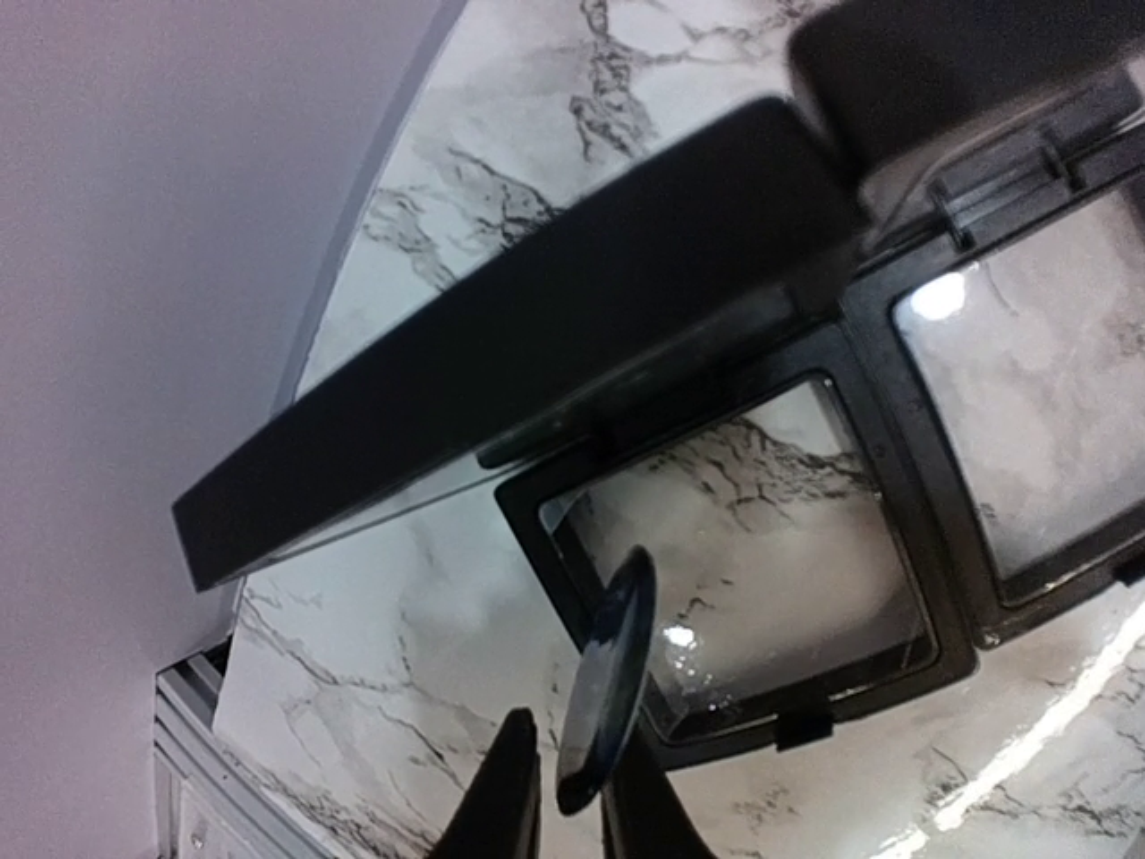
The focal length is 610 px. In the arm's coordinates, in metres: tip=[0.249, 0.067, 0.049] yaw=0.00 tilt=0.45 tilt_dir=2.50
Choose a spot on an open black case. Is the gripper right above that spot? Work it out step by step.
Open black case: pixel (877, 396)
Going straight down, the gripper lands at: (622, 651)
Gap right in the image ≈ 0.043 m
Gap up in the image ≈ 0.057 m
Image right, in the arm's axes = (cos(yaw), sin(yaw)) = (cos(0.00), sin(0.00)) = (1.000, 0.000)
Image up, in the arm's axes = (-sin(yaw), cos(yaw)) = (0.000, 1.000)
Move = gap right × image right + gap up × image up = 0.043 × (1.000, 0.000) + 0.057 × (0.000, 1.000) = (0.043, 0.057) m
New position = tip + move = (0.249, 0.067) + (0.043, 0.057) = (0.292, 0.124) m
Length of the move = √(0.043² + 0.057²) = 0.071 m
Lined up (within 0.02 m)? 0.071 ≥ 0.02, so no
